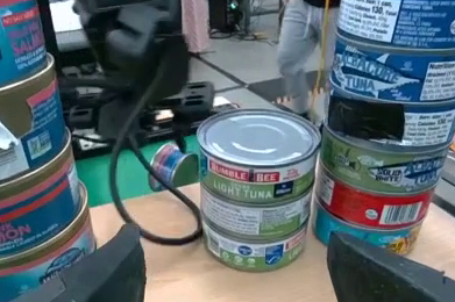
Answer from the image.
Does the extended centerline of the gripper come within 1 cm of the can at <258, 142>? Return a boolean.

False

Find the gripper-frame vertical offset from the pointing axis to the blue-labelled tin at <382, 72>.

Up: 3.6 cm.

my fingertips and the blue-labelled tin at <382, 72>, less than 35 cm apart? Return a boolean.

True

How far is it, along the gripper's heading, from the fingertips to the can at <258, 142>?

About 14.8 cm.

